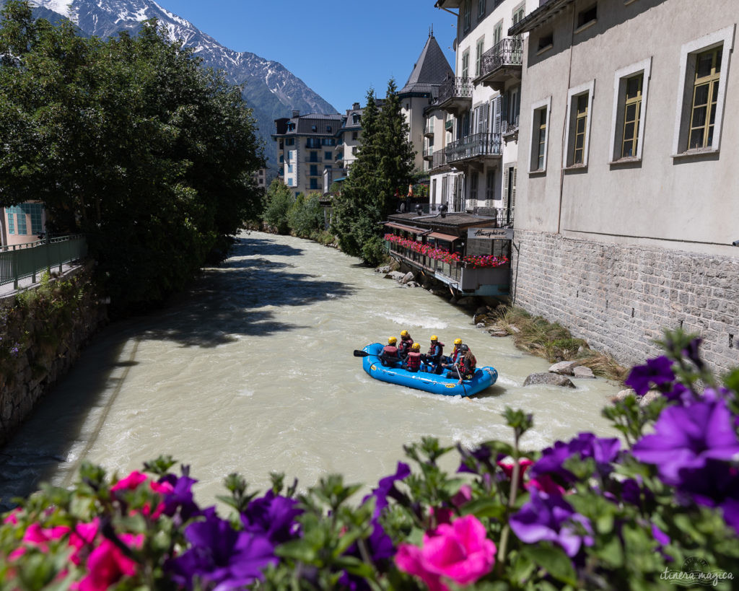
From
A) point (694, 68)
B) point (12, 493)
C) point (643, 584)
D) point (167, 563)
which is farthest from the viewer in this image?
point (694, 68)

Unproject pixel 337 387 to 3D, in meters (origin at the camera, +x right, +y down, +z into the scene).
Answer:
(-0.75, 2.15, 12.95)

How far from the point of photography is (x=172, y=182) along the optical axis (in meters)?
20.8

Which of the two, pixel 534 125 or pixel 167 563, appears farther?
pixel 534 125

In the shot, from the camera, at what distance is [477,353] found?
1559cm

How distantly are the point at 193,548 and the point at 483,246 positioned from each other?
1915 cm

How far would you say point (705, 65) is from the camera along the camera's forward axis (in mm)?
10516

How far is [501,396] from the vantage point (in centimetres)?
1223

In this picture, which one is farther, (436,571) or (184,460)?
(184,460)

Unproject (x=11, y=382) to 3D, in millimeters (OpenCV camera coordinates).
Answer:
(-6395, 1559, 9875)

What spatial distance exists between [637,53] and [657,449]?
524 inches

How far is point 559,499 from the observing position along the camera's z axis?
1471mm

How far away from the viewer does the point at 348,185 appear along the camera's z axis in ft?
116

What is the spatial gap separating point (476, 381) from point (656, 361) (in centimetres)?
1061

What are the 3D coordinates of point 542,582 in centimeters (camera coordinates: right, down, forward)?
(42, 71, 136)

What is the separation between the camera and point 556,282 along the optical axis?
51.8 ft

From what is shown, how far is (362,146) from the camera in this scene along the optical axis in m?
34.8

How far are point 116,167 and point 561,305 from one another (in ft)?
44.1

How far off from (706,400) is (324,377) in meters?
12.6

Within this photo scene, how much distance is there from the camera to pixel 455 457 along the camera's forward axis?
9.89 m

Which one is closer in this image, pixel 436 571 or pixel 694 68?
pixel 436 571

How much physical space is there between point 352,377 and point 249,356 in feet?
10.9

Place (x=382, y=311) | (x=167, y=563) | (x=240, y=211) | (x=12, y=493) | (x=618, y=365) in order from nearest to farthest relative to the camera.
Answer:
(x=167, y=563) < (x=12, y=493) < (x=618, y=365) < (x=382, y=311) < (x=240, y=211)
